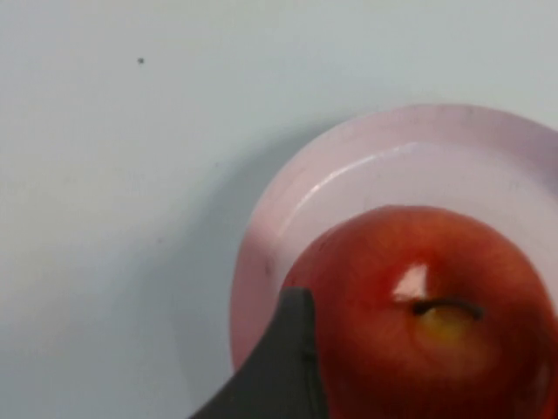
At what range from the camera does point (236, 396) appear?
0.070 meters

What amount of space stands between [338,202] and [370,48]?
0.100 m

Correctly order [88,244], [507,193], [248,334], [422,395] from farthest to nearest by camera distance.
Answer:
1. [507,193]
2. [88,244]
3. [248,334]
4. [422,395]

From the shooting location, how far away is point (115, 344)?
0.204 metres

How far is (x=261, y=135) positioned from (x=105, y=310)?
107 millimetres

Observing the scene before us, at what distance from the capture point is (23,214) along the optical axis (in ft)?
0.743

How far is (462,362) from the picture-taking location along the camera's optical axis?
122mm

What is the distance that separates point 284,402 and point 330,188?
17.5 centimetres

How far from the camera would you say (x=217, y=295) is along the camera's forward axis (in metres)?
0.216

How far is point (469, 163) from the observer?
0.251 m

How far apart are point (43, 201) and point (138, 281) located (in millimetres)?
57

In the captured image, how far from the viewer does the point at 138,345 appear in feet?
0.672

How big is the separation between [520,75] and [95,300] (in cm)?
24.1

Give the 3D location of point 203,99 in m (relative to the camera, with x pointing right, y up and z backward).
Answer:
(-0.036, 0.058, -0.261)

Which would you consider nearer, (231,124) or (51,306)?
(51,306)

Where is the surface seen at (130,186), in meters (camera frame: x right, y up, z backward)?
(-0.065, 0.014, -0.236)

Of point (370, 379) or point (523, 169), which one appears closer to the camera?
point (370, 379)

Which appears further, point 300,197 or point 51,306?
point 300,197

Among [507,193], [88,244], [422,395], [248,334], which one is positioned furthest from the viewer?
[507,193]

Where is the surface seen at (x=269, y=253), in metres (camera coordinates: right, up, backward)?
(-0.002, -0.016, -0.220)

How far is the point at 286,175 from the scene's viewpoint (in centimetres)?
22.7

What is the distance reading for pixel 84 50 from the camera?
0.885ft

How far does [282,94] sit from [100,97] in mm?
89
